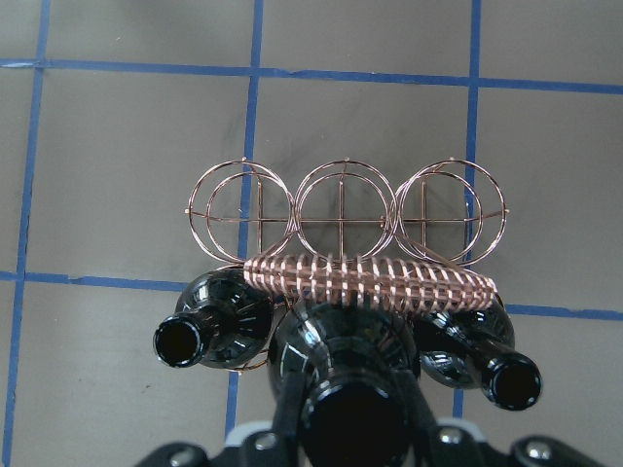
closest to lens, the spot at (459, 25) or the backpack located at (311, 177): Not in this picture
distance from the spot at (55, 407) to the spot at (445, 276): 19.7 inches
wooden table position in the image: Not in view
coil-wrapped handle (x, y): (370, 280)
